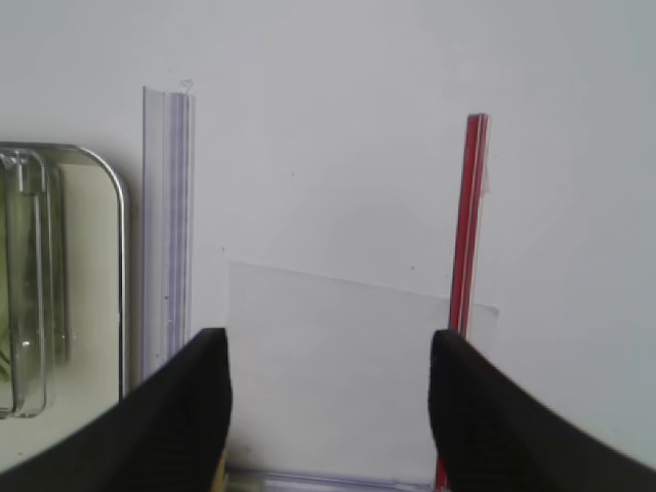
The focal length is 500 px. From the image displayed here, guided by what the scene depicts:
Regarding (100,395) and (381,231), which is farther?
(100,395)

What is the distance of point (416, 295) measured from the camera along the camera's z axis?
28.5cm

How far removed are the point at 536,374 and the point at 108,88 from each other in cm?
29.0

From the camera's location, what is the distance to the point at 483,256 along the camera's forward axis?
0.280 m

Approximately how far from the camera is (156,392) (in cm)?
8.7

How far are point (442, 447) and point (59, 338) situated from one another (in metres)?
0.259

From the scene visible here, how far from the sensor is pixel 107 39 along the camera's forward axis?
10.94 inches

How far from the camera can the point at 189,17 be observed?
0.897 ft

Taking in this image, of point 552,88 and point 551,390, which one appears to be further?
point 551,390

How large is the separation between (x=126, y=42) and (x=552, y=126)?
235 mm

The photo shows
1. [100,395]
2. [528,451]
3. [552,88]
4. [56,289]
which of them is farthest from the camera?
[100,395]

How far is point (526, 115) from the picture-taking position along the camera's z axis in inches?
10.56

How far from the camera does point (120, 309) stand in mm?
294

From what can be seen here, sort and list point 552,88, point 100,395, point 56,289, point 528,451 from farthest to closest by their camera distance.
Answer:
point 100,395 → point 56,289 → point 552,88 → point 528,451

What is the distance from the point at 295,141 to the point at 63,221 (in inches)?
5.58

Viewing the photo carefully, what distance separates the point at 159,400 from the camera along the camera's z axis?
3.31 inches

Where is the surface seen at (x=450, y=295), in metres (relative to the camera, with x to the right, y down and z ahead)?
(0.068, 0.037, 0.284)

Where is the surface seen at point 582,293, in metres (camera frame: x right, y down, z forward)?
(0.139, 0.035, 0.279)

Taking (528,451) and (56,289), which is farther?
(56,289)

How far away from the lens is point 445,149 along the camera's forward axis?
273 mm

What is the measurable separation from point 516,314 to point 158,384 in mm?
236

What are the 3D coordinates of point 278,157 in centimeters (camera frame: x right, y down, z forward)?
(-2.9, -4.1, 28.0)

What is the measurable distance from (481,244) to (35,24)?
0.276m
